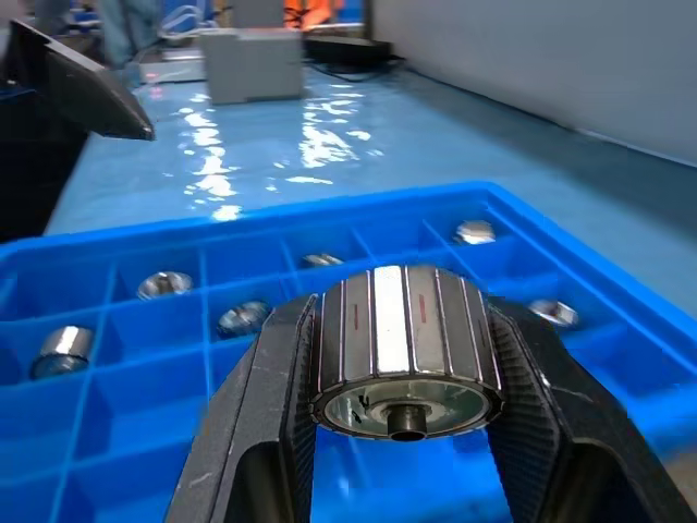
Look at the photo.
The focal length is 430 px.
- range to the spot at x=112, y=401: 20 centimeters
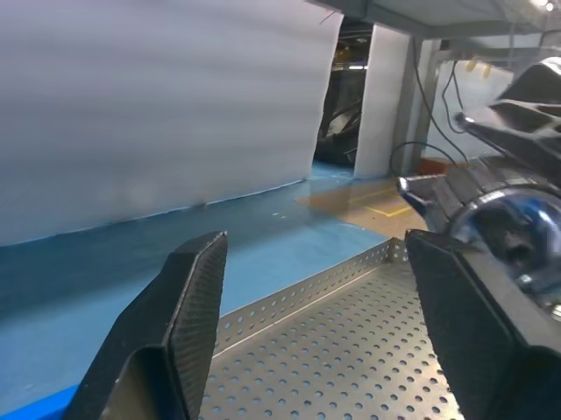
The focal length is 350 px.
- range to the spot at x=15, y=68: 45 centimeters
